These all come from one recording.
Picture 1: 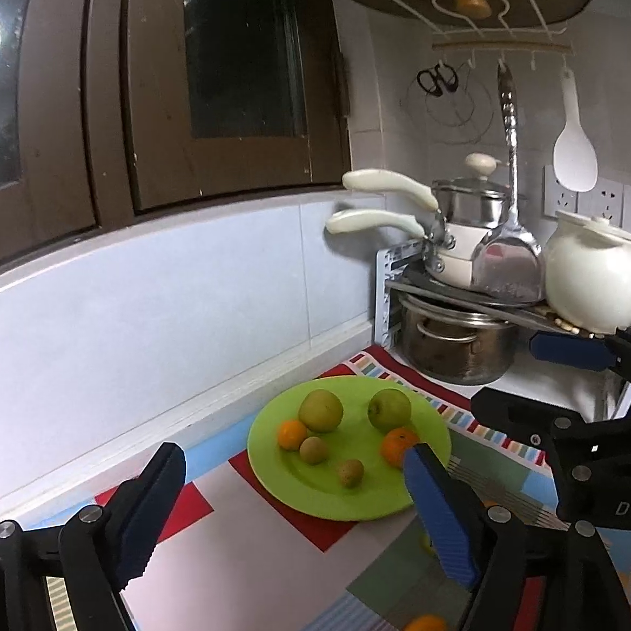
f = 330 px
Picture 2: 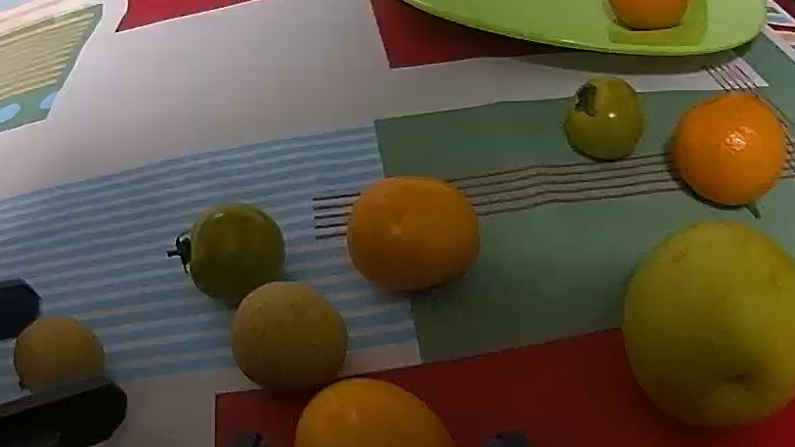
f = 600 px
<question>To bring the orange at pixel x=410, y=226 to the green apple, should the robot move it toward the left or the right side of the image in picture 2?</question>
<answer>Right</answer>
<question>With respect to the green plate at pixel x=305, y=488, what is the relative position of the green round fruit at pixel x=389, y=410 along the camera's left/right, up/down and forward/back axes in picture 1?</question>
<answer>3.7 in right, then 2.7 in up, then 1.7 in forward</answer>
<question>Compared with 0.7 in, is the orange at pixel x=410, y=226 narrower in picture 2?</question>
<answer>No</answer>
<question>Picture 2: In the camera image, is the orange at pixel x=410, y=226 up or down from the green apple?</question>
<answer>Up</answer>
